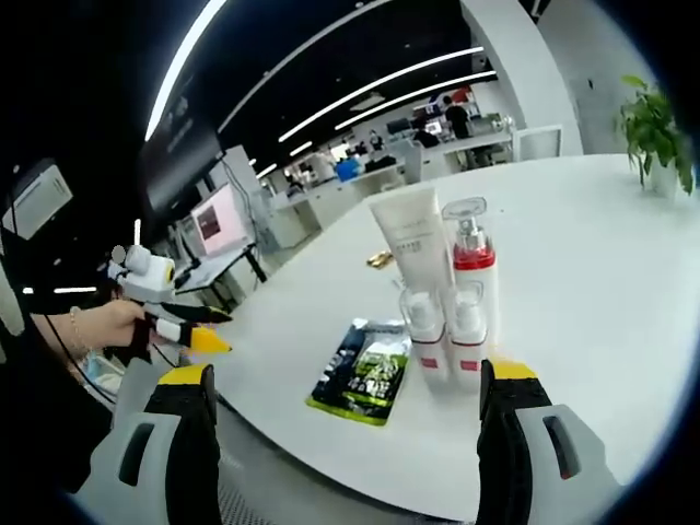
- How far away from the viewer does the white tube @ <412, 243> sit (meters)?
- 0.198 m
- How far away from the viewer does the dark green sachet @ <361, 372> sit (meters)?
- 0.272 m
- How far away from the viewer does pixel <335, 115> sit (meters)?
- 4.652 m
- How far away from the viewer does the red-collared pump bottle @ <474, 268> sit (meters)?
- 0.168 m
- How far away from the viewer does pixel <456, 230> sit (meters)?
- 0.169 m
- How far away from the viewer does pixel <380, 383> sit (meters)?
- 0.245 m
